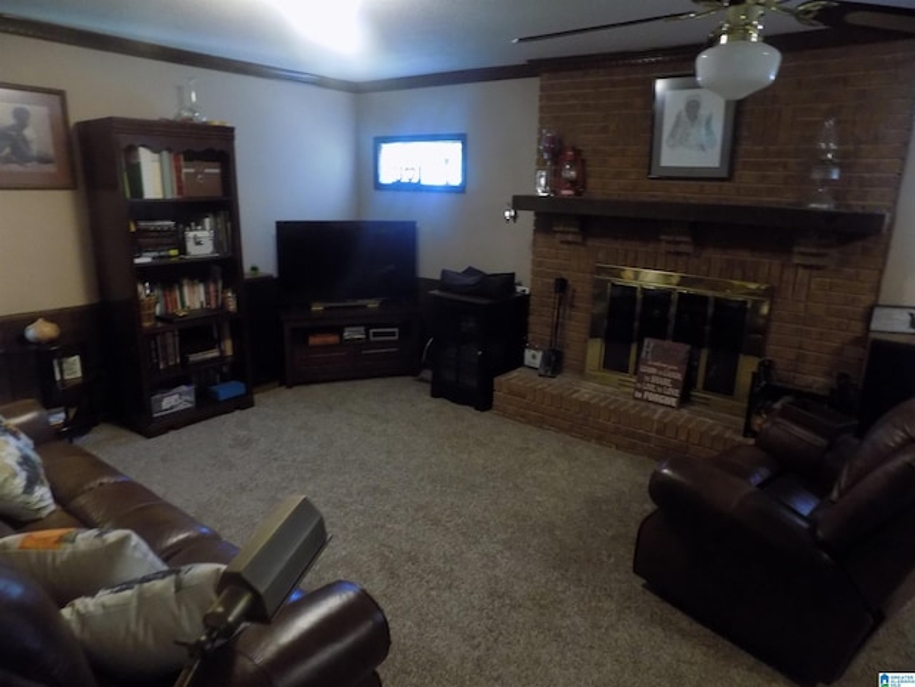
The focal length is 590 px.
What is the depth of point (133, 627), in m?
1.120
